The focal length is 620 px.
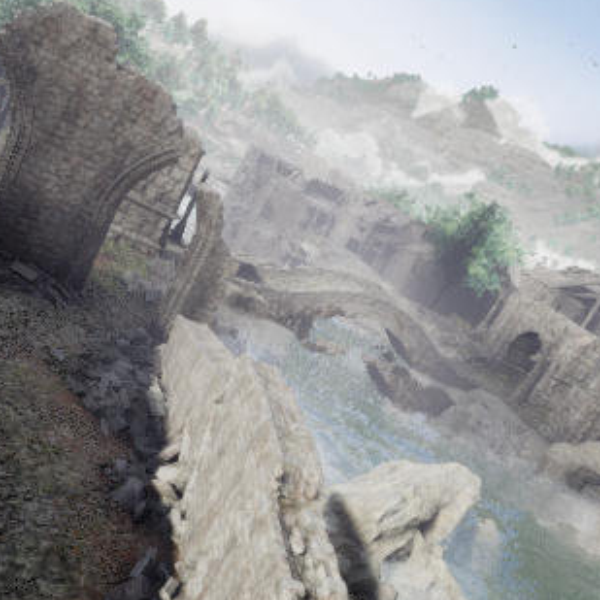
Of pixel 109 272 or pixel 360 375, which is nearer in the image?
pixel 109 272

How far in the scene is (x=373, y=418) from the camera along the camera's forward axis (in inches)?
1291

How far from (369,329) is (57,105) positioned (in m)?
39.8

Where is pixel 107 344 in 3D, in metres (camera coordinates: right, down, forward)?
(-5.36, 1.32, 18.00)

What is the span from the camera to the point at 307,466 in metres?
9.05

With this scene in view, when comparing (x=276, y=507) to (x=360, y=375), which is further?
(x=360, y=375)

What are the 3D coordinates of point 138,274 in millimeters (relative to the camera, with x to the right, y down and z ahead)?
(-6580, -964, 26481)

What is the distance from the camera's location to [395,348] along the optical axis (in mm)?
45294

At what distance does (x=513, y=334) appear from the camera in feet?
156

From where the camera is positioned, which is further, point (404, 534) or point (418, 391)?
point (418, 391)

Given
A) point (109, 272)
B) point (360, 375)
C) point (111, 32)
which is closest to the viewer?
point (111, 32)

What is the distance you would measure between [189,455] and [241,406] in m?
2.25

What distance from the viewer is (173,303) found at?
21384mm

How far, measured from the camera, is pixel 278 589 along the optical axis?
628 cm

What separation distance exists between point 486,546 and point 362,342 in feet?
83.8

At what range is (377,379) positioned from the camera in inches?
1556

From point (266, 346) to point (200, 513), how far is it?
862 inches

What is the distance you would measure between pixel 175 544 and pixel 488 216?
2277 inches

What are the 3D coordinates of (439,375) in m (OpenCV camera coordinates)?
(9.62, 5.24, 41.44)

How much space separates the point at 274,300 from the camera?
118 ft

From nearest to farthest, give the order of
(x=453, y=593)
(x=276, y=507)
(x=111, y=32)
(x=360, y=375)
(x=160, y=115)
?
(x=276, y=507) < (x=453, y=593) < (x=111, y=32) < (x=160, y=115) < (x=360, y=375)

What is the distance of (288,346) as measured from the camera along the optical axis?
33750mm

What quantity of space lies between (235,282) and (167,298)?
1352 cm
